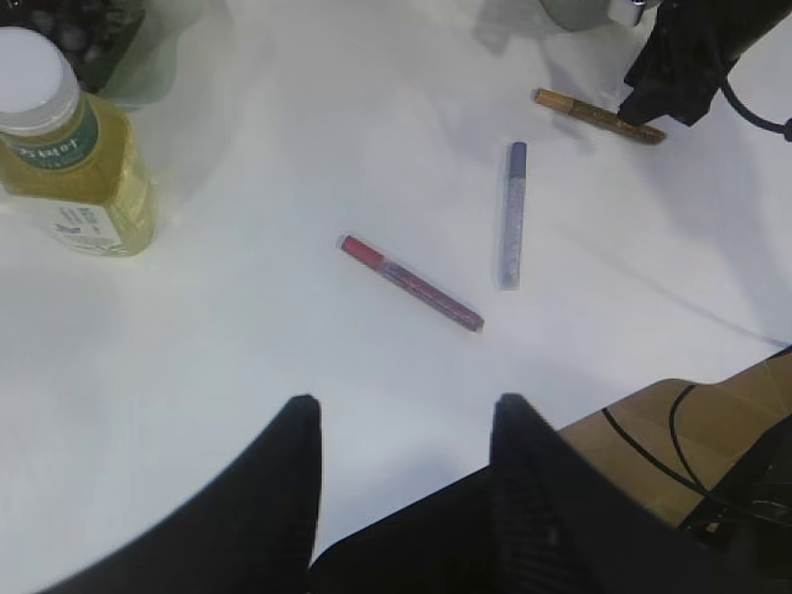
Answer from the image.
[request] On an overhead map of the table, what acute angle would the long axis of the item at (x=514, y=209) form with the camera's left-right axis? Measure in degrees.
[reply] ~85°.
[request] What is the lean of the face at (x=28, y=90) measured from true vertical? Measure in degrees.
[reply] ~84°.
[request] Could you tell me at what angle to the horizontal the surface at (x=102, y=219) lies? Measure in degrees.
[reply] ~89°.
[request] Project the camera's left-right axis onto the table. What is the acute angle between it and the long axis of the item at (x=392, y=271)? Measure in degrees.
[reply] ~30°.
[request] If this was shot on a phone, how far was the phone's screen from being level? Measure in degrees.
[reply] ~17°.
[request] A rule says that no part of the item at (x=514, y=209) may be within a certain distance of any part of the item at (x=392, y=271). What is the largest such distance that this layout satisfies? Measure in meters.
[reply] ~0.037 m.
